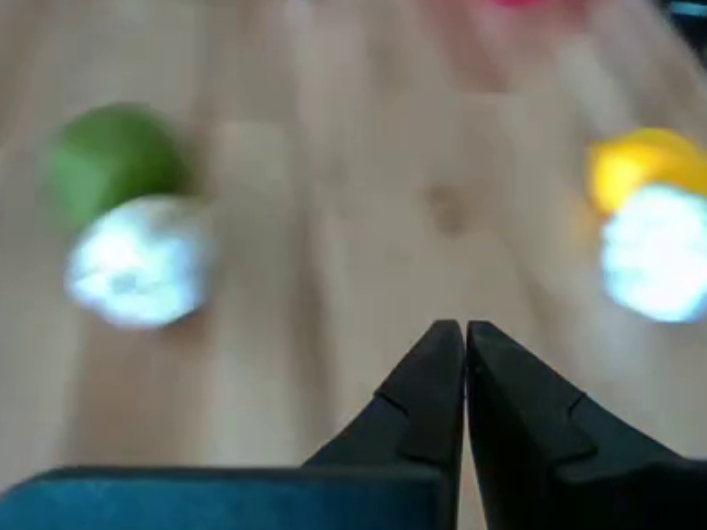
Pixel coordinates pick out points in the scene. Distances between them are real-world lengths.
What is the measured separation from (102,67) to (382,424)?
0.964 ft

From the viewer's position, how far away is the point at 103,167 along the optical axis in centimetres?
21.4

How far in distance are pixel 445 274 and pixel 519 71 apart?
18.6cm

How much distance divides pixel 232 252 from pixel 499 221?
128mm

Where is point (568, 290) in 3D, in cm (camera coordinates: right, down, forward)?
(10.0, 1.2, 26.3)

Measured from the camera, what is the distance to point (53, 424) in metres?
0.20

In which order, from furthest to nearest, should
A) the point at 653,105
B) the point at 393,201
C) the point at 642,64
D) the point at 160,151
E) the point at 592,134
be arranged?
the point at 642,64, the point at 653,105, the point at 592,134, the point at 393,201, the point at 160,151

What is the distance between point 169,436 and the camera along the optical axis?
197 mm

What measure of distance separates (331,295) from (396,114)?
0.422 feet

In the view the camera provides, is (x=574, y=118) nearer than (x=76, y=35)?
No

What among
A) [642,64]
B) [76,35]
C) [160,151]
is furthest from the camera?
[642,64]

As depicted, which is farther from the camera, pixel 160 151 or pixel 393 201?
pixel 393 201

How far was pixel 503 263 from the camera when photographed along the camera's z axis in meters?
0.27

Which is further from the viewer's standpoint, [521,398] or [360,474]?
[521,398]

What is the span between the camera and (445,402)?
7.1 centimetres

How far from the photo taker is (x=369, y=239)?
10.34 inches

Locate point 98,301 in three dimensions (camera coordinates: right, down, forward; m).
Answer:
(-0.083, 0.012, 0.203)

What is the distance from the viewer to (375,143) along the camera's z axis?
0.30 metres

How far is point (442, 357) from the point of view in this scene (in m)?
0.09

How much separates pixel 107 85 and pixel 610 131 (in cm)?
28.4

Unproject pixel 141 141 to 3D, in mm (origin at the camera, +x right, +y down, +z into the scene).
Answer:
(-77, -45, 223)

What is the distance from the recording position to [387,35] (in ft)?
1.21

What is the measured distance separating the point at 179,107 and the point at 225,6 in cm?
10.1
